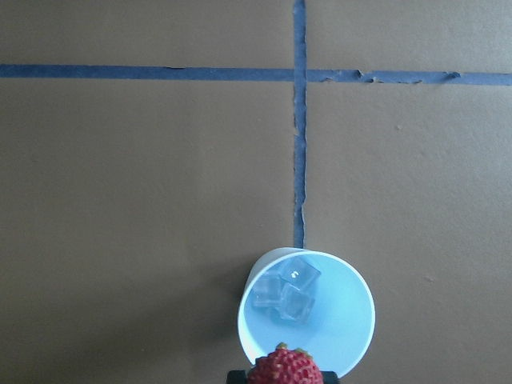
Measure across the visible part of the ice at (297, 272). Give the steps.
True size ≈ 1.9 cm
Endpoints: (290, 283), (305, 262)
Apparent size = sqrt((305 - 290)^2 + (283 - 262)^2) = 26 px
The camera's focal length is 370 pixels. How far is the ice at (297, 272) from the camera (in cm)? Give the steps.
Distance from the camera = focal length * true size / apparent size = 370 * 1.9 / 26 = 27.0 cm
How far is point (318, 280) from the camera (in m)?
0.276
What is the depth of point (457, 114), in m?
0.302
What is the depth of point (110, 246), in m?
0.278
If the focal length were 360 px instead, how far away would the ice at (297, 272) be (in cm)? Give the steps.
Distance from the camera = focal length * true size / apparent size = 360 * 1.9 / 26 = 26.3 cm
